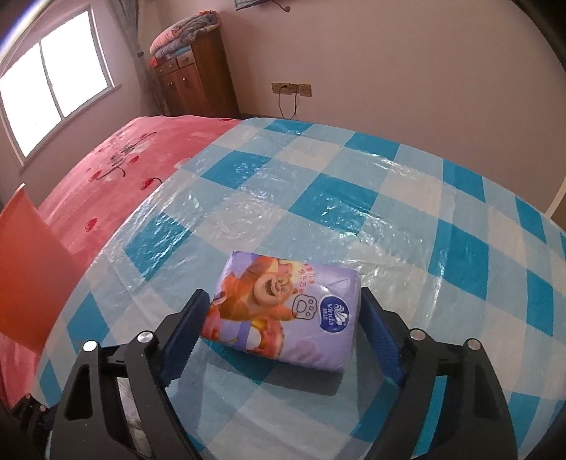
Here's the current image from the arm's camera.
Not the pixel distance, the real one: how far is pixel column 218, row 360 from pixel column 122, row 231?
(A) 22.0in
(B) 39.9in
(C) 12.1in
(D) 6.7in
D
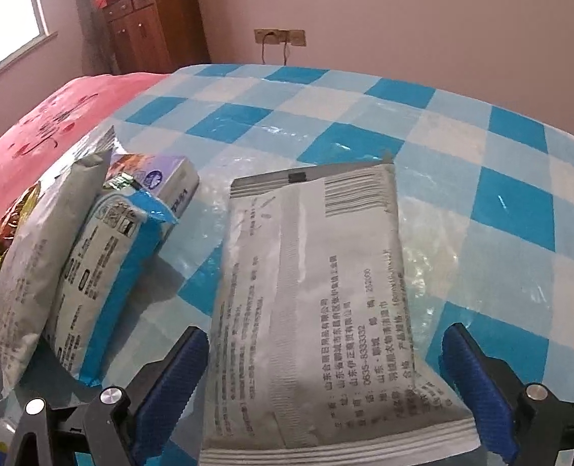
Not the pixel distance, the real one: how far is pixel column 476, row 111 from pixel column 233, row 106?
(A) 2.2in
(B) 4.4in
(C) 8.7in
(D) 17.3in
C
